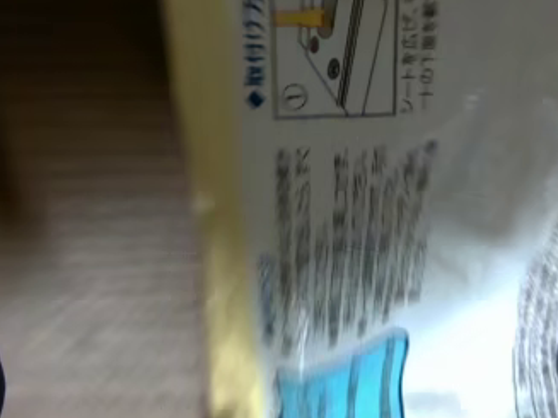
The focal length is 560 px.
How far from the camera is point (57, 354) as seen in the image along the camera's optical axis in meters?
0.133

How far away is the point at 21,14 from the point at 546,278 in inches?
5.68

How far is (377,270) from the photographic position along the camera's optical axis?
5.47 inches

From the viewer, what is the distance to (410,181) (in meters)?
0.134

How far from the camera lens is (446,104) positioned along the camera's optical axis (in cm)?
13.1

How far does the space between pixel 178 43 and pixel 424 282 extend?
8.4 cm

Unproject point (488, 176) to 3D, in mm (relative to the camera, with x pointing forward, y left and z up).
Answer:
(139, -52, 8)

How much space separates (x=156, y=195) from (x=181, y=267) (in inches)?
0.74

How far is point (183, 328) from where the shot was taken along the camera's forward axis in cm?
13.8

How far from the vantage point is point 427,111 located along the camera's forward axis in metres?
0.130

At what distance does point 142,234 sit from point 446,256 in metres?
0.075

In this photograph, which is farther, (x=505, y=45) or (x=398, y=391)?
(x=398, y=391)

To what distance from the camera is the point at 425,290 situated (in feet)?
0.471

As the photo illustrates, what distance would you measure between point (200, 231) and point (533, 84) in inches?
3.48

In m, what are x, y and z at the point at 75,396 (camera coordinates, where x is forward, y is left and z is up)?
(0.137, 0.050, -0.046)

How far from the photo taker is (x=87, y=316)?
0.432 feet

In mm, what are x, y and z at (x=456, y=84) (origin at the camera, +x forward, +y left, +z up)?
(130, -42, 30)

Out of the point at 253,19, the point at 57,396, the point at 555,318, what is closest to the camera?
the point at 253,19

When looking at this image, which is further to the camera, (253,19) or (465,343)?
(465,343)

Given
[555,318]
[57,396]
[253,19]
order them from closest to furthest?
[253,19]
[57,396]
[555,318]

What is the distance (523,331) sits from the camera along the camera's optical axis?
15.5 cm

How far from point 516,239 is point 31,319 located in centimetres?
12.2

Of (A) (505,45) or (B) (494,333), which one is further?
(B) (494,333)
